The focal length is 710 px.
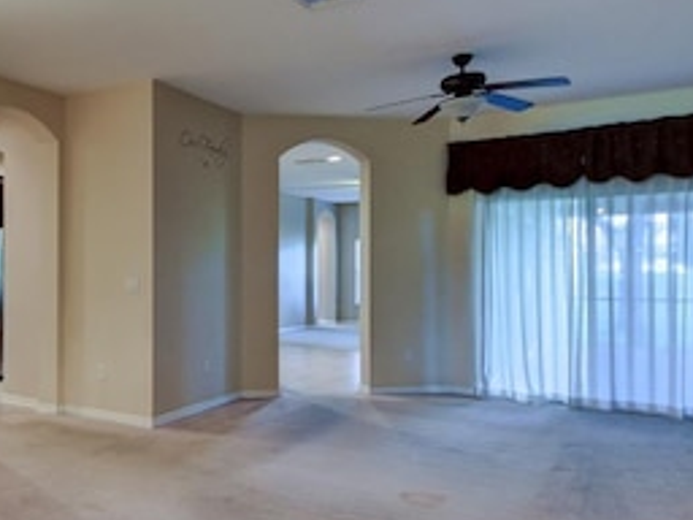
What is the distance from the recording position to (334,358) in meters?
9.64

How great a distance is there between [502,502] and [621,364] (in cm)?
302

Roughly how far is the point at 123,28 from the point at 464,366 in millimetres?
4667

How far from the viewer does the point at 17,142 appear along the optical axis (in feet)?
18.9

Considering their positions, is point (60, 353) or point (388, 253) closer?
point (60, 353)

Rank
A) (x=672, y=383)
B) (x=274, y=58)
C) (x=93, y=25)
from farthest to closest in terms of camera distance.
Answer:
(x=672, y=383)
(x=274, y=58)
(x=93, y=25)

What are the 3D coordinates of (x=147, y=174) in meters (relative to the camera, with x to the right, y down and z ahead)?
(-1.55, -0.66, 5.31)

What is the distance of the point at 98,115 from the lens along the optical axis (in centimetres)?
549

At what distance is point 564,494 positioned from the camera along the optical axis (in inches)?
167

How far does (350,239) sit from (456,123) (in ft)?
27.5

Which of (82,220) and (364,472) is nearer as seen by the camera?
(364,472)

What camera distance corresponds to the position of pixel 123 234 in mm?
5391

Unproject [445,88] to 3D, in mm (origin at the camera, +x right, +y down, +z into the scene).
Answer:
(573, -1123, 5129)

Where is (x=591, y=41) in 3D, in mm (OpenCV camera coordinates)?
(1437, -1354, 5159)

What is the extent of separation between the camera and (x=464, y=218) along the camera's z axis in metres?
7.36

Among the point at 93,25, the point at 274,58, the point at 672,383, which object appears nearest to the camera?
the point at 93,25

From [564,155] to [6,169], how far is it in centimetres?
484

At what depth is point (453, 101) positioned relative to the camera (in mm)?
5184

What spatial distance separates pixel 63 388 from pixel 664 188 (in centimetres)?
511

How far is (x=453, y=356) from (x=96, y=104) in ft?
13.6

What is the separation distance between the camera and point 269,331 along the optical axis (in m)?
6.82

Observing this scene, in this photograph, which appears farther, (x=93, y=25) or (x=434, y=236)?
(x=434, y=236)

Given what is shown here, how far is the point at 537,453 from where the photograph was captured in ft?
16.8
